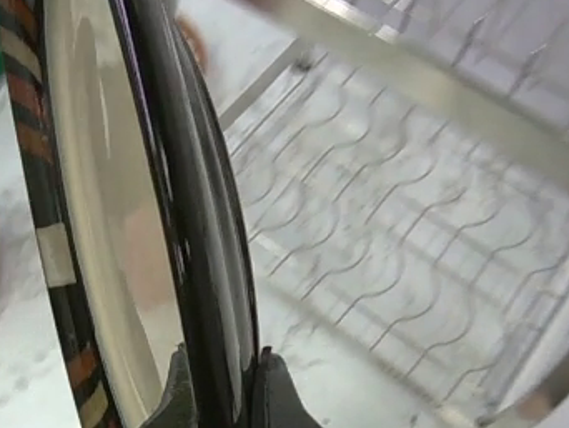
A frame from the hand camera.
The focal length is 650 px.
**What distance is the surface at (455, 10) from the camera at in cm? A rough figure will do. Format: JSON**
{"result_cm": 66}

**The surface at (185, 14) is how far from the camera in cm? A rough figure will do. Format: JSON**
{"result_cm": 83}

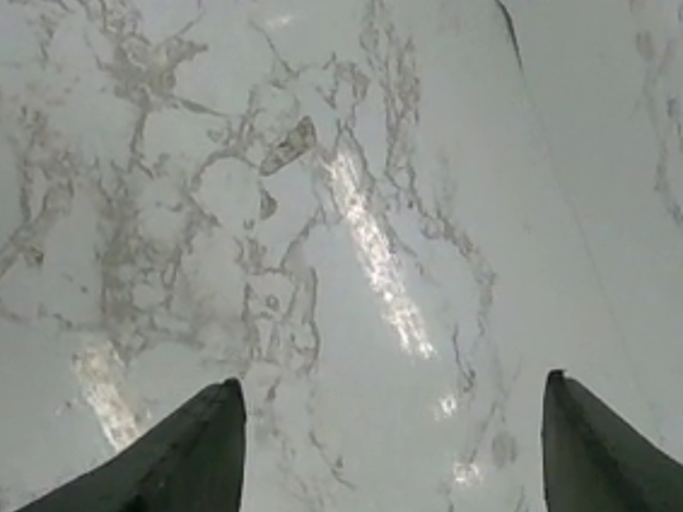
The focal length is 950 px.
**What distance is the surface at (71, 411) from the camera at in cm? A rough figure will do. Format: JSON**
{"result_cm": 26}

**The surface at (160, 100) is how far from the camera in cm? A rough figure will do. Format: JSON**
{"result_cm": 28}

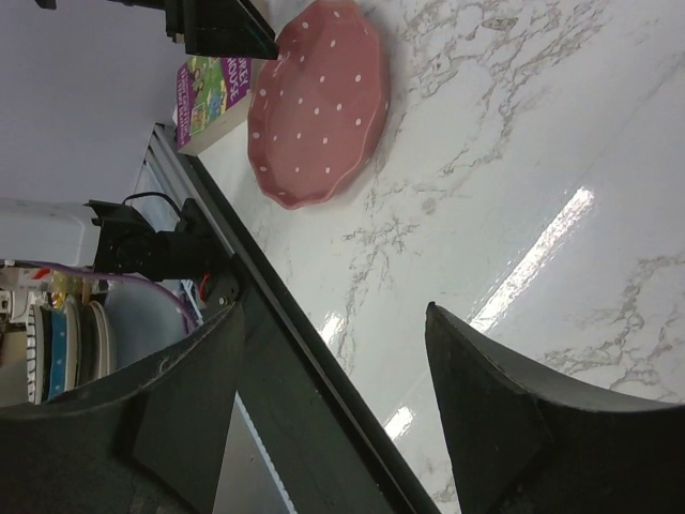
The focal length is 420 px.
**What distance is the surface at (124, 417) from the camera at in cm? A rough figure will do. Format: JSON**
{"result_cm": 7}

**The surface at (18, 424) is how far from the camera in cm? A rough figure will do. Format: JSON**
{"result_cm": 5}

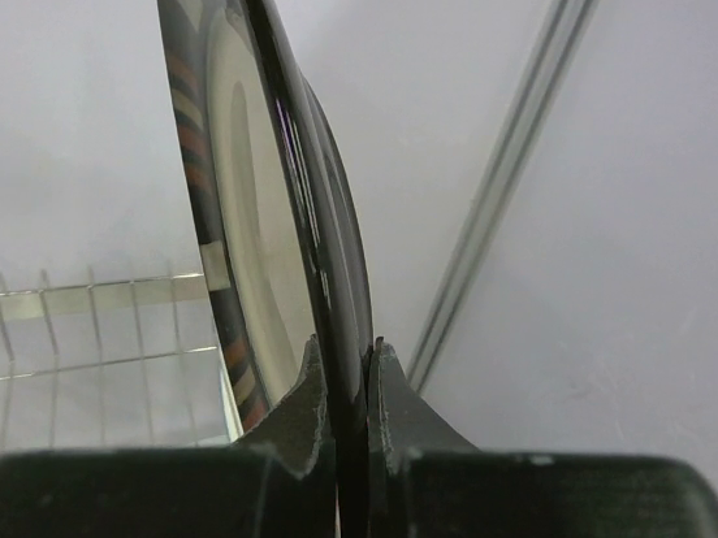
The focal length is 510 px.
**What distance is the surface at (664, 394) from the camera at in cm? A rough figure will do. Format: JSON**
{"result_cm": 45}

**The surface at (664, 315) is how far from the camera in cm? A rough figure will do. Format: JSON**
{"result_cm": 44}

